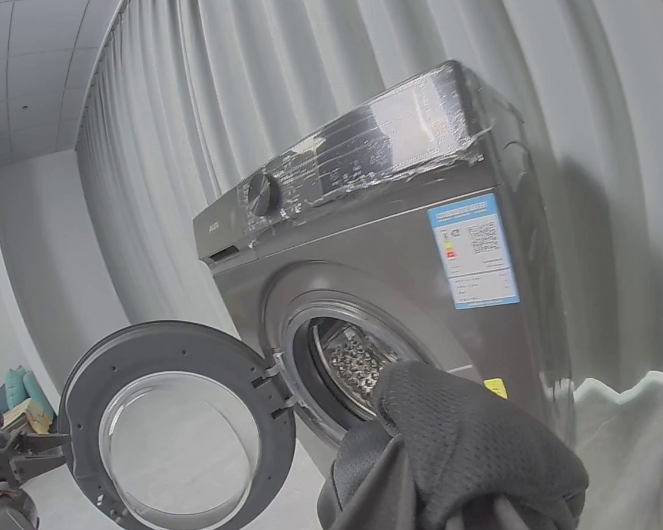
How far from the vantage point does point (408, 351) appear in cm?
37.5

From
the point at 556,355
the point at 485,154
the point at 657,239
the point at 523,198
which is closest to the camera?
the point at 485,154

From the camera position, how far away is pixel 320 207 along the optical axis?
1.221ft

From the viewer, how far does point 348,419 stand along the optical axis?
0.594 meters

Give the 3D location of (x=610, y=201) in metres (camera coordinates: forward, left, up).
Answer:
(0.501, -0.624, 0.159)

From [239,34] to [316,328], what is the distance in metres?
1.196

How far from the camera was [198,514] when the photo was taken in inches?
20.14

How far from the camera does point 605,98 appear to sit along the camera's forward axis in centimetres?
46.0

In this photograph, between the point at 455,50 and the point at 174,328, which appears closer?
the point at 174,328

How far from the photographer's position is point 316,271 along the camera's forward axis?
44.0 centimetres

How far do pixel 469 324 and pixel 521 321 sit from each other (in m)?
0.057

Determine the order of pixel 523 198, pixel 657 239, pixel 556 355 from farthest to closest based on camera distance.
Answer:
pixel 657 239 → pixel 556 355 → pixel 523 198

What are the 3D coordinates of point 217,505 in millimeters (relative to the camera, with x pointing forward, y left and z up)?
(535, 267, -482)

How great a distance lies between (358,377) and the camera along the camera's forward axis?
2.190ft

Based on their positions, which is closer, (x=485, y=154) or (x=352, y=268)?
(x=485, y=154)

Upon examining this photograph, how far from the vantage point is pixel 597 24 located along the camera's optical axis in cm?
43.1

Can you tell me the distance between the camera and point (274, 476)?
0.578 meters

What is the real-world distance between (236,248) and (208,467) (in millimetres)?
427

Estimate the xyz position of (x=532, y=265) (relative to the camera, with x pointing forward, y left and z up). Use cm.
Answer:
(28.2, -21.5, 0.1)

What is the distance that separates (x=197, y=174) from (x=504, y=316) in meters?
1.586

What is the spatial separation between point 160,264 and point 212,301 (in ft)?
2.306

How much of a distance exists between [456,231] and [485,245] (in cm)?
3.2

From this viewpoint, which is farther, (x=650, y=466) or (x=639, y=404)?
(x=639, y=404)
